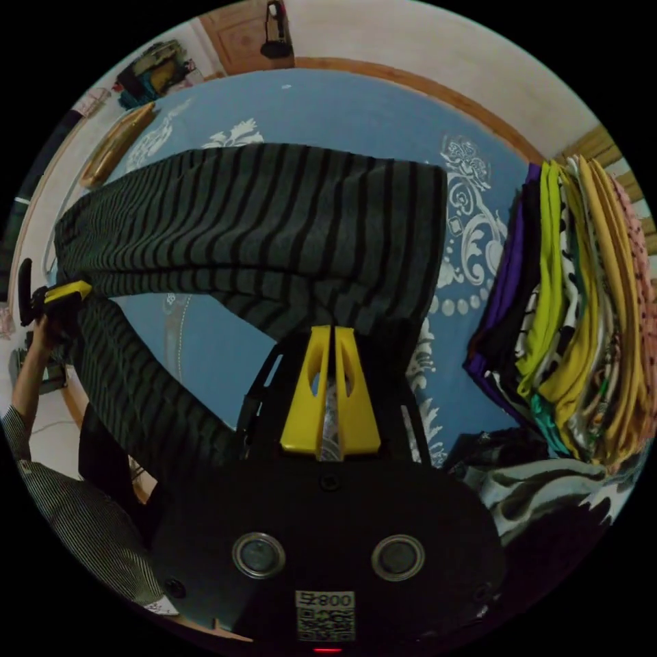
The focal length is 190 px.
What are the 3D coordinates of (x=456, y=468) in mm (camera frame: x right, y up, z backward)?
(188, -199, -208)

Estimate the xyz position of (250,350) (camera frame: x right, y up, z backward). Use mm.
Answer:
(-97, -19, -219)

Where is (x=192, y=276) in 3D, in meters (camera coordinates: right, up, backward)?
(-0.175, 0.074, -0.199)

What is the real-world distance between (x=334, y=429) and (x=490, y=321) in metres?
0.227

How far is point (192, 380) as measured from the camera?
22.3 cm

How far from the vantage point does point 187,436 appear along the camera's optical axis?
8.27 inches

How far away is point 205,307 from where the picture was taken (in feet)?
0.718

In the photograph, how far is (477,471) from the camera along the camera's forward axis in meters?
0.153

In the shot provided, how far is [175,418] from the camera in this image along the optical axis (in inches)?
8.16

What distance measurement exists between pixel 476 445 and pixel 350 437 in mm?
292

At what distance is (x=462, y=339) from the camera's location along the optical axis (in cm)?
21.2

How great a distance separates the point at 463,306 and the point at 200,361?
1.155 feet

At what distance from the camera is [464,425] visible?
0.715 feet

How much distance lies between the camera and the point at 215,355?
0.221 meters

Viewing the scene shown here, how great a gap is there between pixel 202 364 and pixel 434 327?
30.1 centimetres

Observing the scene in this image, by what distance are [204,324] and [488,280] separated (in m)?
0.391

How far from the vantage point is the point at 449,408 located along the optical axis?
0.217 meters

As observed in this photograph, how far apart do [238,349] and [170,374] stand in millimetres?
133
